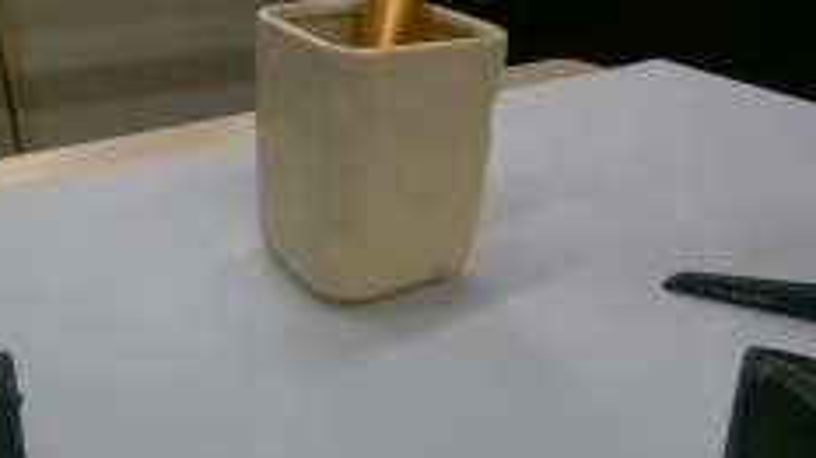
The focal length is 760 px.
**Ignore everything else; how wide is the cream square cup (m)?**
About 0.096 metres.

**Let me know the depth of the cream square cup. Report lengths in m.**
About 0.273 metres.

